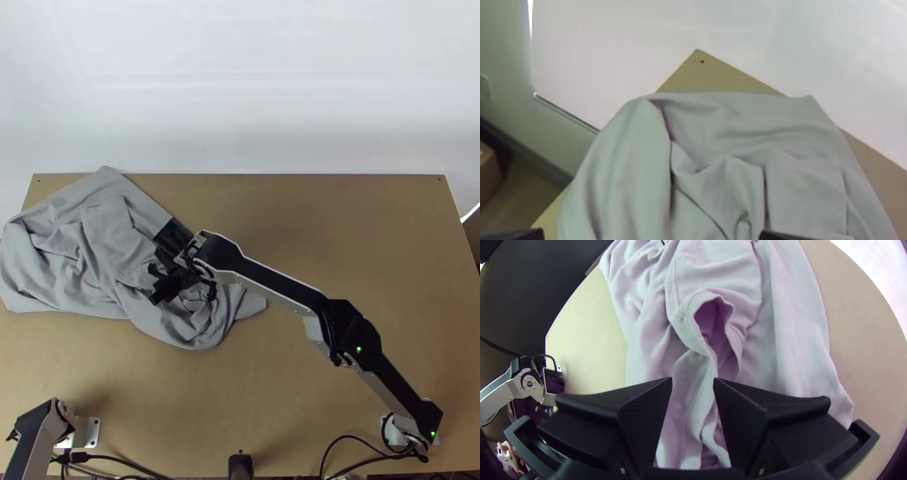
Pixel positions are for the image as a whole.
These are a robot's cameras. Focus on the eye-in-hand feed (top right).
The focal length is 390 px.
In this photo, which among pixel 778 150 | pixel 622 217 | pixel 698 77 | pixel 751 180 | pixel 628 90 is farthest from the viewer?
pixel 628 90

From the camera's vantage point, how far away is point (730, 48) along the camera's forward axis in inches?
25.39

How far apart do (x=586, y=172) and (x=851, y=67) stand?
0.419m

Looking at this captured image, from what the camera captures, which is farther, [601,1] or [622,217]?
[601,1]

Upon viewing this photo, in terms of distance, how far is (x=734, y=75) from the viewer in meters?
0.630

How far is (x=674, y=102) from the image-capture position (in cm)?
51.9

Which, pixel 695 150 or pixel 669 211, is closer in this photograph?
pixel 669 211

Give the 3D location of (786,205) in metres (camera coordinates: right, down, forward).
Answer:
(0.123, 0.109, 0.483)

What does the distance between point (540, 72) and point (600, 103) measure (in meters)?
0.200

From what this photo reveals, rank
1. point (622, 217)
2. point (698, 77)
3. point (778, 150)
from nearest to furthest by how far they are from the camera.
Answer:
point (622, 217) → point (778, 150) → point (698, 77)

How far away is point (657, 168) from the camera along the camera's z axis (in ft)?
1.435

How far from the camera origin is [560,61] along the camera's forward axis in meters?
0.891

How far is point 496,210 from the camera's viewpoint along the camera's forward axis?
1.253 m

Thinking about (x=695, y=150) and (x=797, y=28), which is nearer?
(x=695, y=150)

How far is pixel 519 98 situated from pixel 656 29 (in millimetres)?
644

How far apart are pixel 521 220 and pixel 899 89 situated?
1.257m

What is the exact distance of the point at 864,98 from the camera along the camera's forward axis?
1.905 feet

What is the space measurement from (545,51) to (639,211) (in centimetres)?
63.2

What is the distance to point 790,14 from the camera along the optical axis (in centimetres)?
55.7

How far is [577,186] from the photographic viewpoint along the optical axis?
40.9 cm

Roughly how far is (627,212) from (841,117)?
1.329ft

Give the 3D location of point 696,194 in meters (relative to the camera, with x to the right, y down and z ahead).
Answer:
(0.005, 0.089, 0.454)

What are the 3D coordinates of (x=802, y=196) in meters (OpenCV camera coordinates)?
(0.148, 0.101, 0.498)
